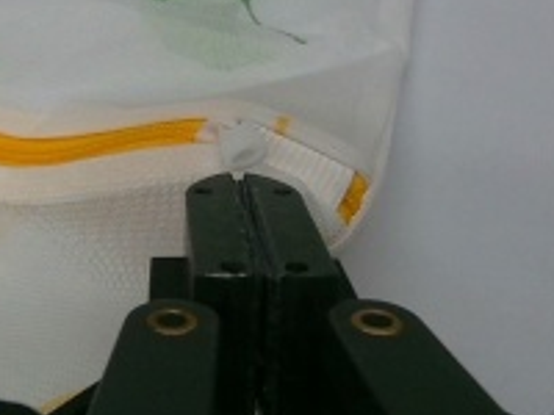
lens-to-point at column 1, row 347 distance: 12 centimeters
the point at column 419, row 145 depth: 16 centimeters
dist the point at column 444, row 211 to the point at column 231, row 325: 9 centimeters
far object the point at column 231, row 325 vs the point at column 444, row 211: the point at column 444, row 211
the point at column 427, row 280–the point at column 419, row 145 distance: 4 centimeters
